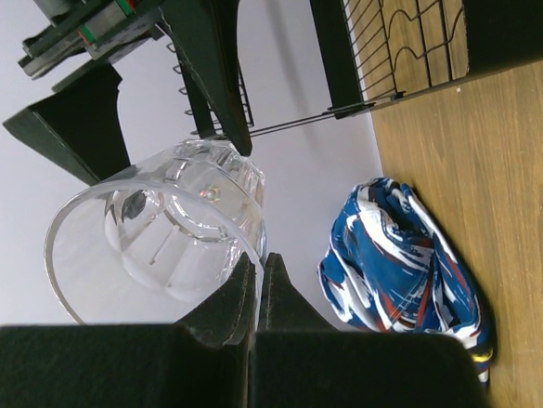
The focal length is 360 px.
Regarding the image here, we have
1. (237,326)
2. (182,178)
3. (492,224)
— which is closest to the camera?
(237,326)

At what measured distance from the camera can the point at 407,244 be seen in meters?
0.462

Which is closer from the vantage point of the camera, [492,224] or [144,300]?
[144,300]

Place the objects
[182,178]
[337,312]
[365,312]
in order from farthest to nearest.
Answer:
[337,312], [365,312], [182,178]

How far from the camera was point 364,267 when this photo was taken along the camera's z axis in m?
0.550

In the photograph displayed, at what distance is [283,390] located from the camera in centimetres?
3.0

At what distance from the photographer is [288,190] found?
66.6 cm

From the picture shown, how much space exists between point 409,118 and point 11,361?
495 mm

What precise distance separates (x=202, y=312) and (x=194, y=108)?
1.065 feet

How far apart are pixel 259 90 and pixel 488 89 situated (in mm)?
411

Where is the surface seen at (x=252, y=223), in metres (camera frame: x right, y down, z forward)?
(-0.007, 0.007, 0.137)

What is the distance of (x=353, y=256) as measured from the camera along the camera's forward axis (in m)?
0.591

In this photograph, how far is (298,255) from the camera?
27.04 inches

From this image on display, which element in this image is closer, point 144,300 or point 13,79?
point 144,300

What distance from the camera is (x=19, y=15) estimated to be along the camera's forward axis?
0.607 metres

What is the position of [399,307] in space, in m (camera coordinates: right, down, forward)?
(0.179, 0.144, 0.500)

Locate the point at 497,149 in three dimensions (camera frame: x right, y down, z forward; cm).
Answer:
(19.1, -4.6, 30.0)

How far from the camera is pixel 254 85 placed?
636 mm

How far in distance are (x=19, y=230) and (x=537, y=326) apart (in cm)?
78.1

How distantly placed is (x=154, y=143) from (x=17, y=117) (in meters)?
0.477

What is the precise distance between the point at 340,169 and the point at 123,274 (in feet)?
1.759

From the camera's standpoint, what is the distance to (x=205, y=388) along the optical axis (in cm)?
5.1

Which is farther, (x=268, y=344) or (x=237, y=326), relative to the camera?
(x=237, y=326)
